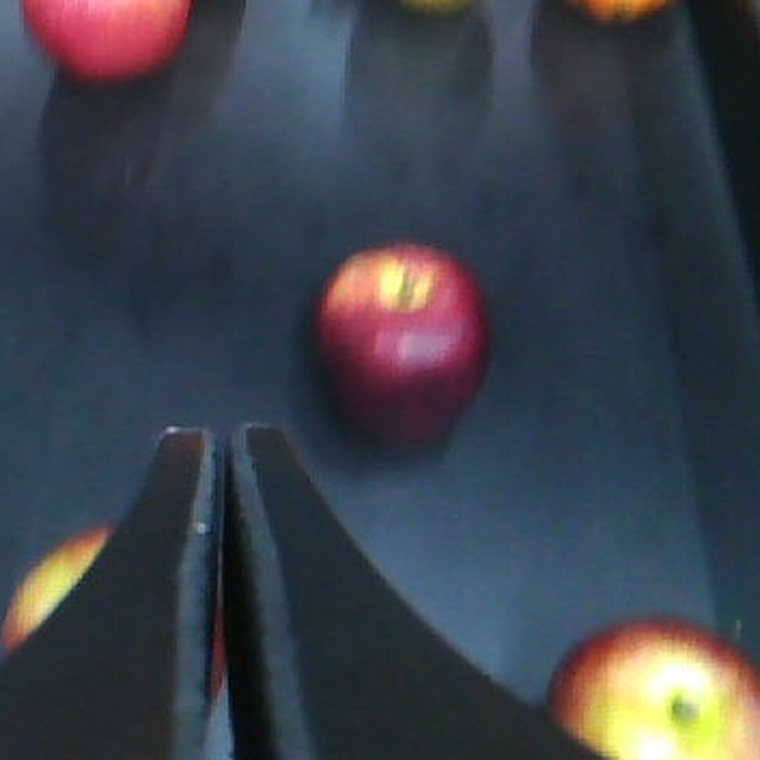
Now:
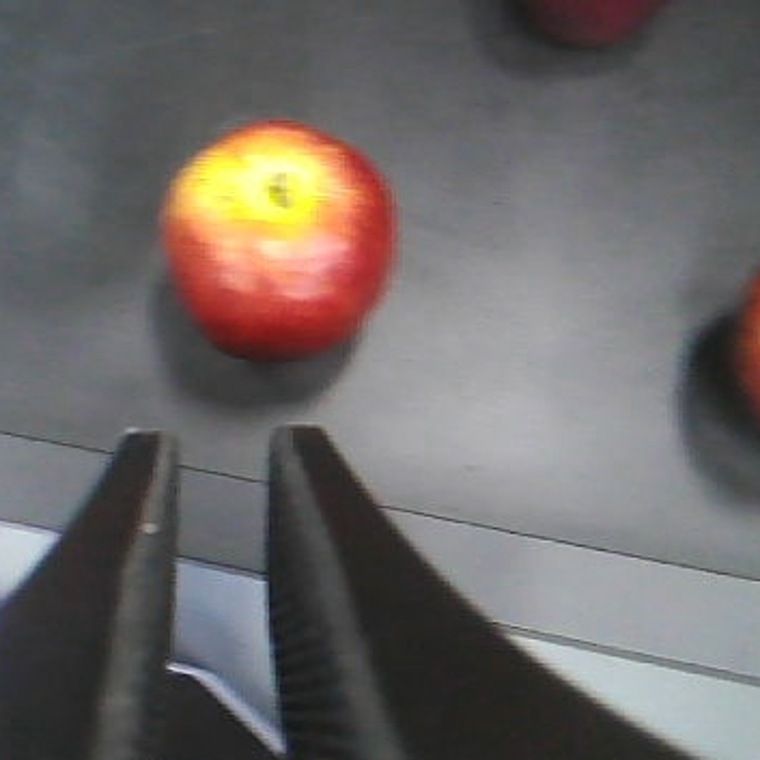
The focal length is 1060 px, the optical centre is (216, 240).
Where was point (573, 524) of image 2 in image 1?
out of view
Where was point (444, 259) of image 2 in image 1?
hidden
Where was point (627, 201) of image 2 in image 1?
[445, 597]
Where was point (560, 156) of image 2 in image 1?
[382, 553]
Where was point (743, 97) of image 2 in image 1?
[537, 498]
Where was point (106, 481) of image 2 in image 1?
on the gripper
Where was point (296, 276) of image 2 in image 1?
hidden
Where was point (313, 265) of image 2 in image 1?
hidden
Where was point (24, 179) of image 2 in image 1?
out of view
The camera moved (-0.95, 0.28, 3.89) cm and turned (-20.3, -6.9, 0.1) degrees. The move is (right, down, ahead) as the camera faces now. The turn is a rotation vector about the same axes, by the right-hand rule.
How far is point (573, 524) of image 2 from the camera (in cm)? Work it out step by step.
Match in image 1: out of view, so can't triangulate
Estimated depth: about 36.8 cm
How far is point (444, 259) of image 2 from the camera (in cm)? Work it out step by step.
Match in image 1: hidden, so can't triangulate
Estimated depth: about 40.3 cm
